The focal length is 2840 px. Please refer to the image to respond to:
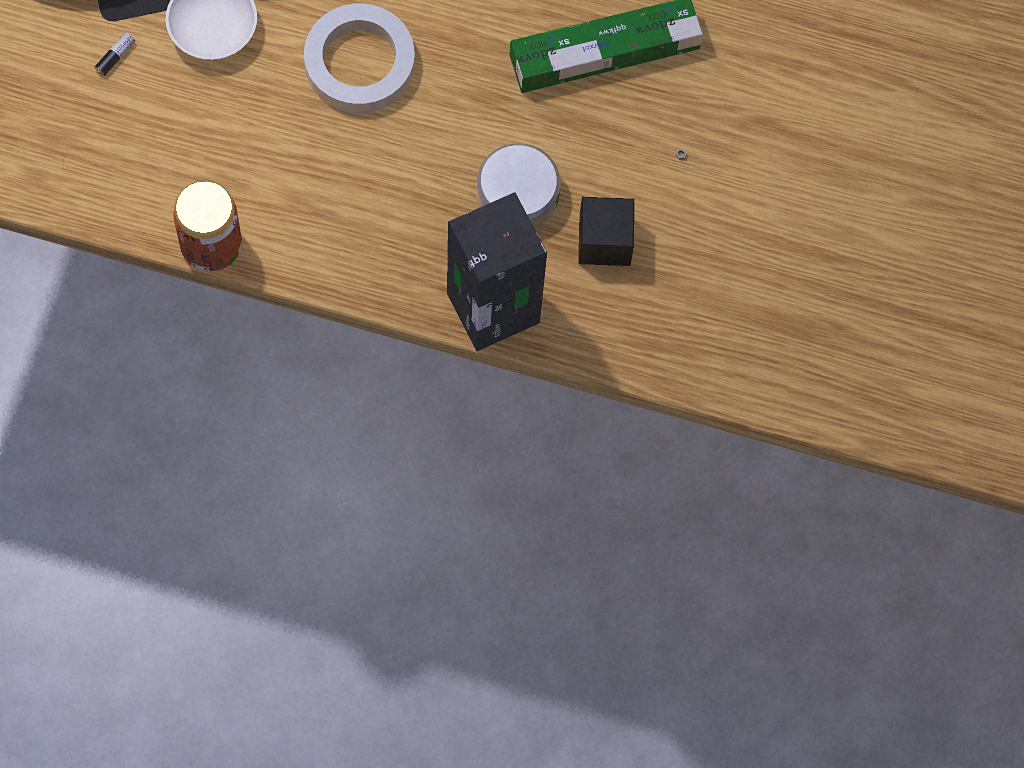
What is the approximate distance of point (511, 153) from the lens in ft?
9.49

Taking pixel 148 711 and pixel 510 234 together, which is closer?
pixel 510 234

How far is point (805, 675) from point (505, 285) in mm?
876

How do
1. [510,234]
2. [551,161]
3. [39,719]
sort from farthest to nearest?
[39,719], [551,161], [510,234]

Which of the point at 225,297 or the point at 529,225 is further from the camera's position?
the point at 225,297

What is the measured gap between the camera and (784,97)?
9.714 ft

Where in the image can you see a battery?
(114, 54)

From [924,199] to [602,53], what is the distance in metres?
0.36

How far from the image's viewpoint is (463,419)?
347.9 cm

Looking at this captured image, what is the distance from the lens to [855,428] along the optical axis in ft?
9.33

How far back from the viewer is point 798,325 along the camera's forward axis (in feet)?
9.44

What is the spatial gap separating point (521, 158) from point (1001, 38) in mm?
531

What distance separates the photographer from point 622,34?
9.643 feet

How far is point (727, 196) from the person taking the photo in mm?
2923

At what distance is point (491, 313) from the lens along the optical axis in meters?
2.77

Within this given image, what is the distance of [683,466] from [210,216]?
2.897ft

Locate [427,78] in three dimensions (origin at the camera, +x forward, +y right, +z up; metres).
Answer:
(2.957, -0.088, 0.318)

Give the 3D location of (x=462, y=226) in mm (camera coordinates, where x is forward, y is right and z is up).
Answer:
(2694, -47, 149)
